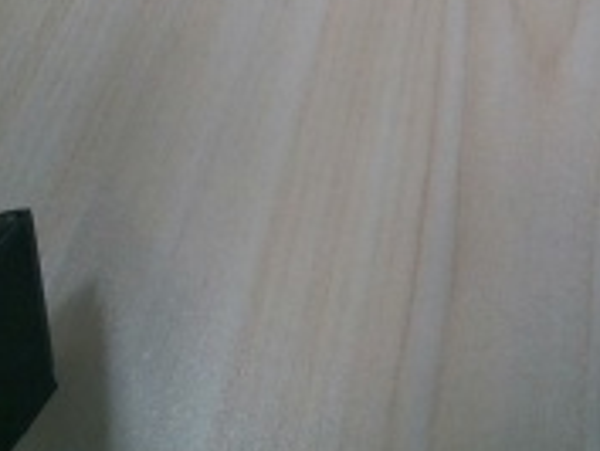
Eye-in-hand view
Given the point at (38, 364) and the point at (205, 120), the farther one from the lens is the point at (205, 120).
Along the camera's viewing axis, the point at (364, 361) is 9.8 centimeters out.
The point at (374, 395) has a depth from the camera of 9.7 centimeters.
